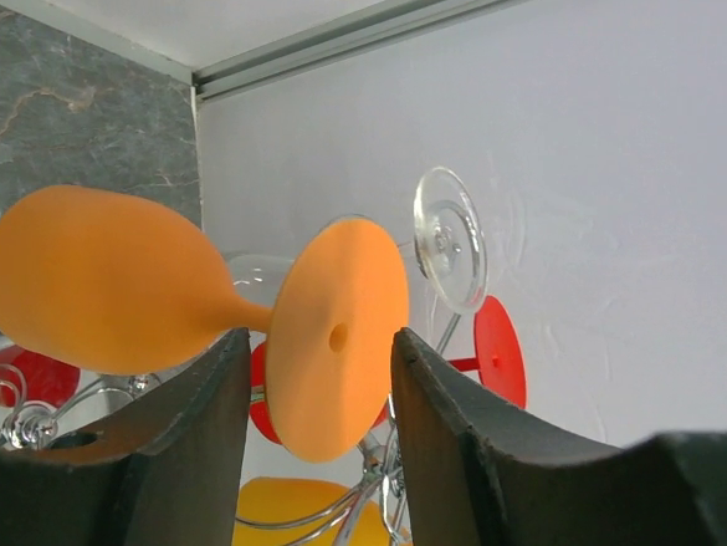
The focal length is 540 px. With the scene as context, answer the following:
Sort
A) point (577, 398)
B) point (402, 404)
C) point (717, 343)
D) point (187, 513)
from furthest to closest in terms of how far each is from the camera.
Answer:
point (577, 398) > point (717, 343) > point (402, 404) > point (187, 513)

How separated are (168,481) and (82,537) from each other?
16mm

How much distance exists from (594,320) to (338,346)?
0.34 meters

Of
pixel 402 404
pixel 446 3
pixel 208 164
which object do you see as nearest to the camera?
pixel 402 404

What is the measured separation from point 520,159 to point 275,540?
359 mm

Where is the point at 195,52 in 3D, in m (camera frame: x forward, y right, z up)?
(0.560, -0.179, 0.234)

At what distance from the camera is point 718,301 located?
413 mm

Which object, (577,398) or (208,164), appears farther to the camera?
(208,164)

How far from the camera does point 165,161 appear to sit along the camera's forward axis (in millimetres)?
538

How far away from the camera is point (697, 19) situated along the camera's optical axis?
1.385 feet

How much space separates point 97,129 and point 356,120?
247 mm

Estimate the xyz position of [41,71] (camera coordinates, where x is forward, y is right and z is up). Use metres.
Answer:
(0.422, -0.265, 0.166)

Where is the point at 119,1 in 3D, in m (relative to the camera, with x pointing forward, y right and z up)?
(0.455, -0.214, 0.238)

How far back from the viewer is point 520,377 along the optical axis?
32.8 cm

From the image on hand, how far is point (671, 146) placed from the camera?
16.89 inches

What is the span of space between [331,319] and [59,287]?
0.11m

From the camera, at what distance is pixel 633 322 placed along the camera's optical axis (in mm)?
437

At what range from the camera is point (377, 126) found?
54.0cm

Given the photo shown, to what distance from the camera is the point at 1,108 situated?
391 millimetres

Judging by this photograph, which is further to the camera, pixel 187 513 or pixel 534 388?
pixel 534 388

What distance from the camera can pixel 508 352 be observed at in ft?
1.06

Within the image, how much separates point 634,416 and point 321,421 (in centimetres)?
36.2

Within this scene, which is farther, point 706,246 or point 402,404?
point 706,246
